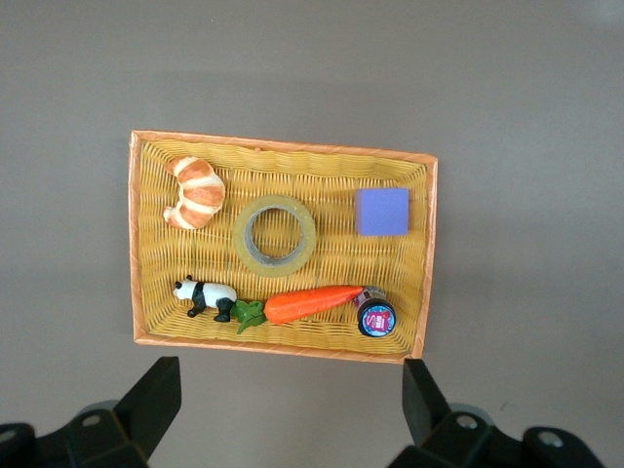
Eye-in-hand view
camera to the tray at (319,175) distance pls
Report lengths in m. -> 0.539 metres
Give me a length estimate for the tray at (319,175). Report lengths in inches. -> 15.6 inches
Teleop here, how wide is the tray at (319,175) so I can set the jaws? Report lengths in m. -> 0.277 metres
